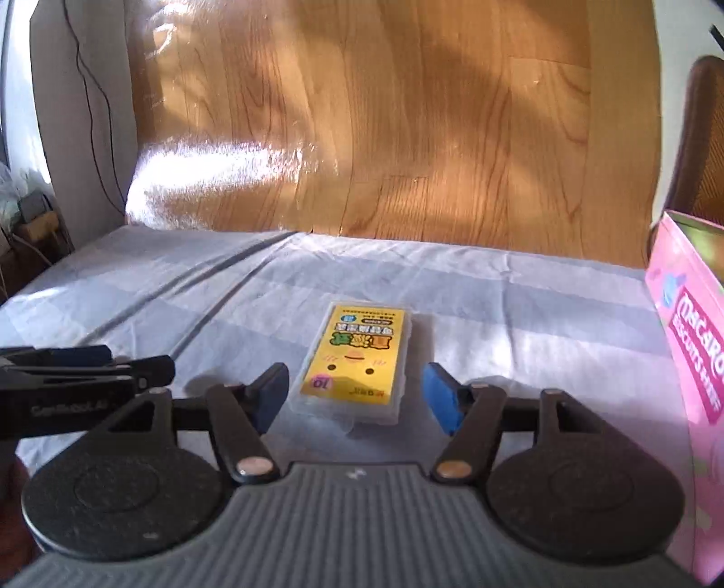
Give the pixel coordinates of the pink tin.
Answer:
(693, 343)

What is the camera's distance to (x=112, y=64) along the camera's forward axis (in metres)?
0.403

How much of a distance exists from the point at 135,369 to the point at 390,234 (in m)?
0.286

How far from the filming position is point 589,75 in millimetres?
224

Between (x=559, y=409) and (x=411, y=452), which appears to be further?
(x=411, y=452)

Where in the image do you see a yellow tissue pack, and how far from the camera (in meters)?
(359, 366), 0.162 meters

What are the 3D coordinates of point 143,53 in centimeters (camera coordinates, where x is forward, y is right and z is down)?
(38.0, -35.7, -40.3)

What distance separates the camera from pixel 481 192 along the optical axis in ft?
1.102

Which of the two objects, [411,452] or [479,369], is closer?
[411,452]

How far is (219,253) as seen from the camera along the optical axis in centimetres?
32.3

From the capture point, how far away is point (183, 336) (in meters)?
0.214

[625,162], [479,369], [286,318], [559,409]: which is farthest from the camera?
[625,162]

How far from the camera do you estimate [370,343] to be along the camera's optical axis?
0.571ft

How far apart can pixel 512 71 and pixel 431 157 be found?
5.30 inches

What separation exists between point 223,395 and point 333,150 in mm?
351

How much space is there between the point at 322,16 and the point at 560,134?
11.39 inches

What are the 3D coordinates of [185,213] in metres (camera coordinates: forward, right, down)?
(0.445, -0.248, -0.113)

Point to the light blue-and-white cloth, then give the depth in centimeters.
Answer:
[180,289], 26.7 centimeters

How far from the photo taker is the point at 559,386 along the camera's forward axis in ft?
0.501

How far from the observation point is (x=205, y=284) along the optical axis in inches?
10.68
